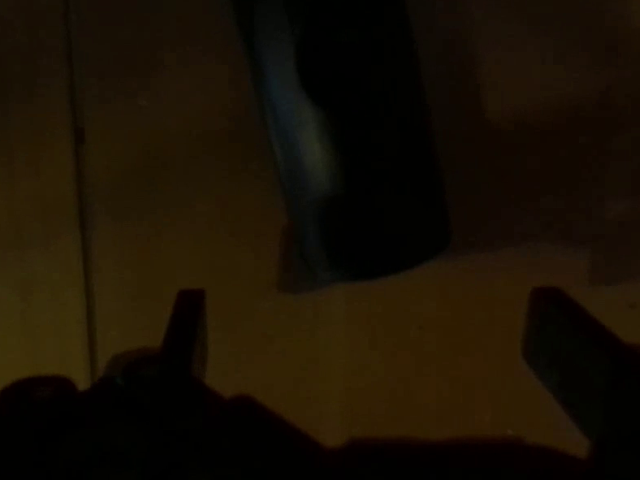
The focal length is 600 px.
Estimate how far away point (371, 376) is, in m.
0.186
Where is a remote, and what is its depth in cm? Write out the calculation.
Pixel: (371, 139)
Edge pixels: (264, 114), (421, 79)
Span in pixels = √((421 - 264)² + (114 - 79)²) = 161 px
True span ≈ 4.1 cm
Depth = focal length · true span / span in pixels = 600 · 4.1 / 161 = 15.3 cm
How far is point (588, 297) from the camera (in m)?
0.180
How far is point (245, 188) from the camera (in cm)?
16.8
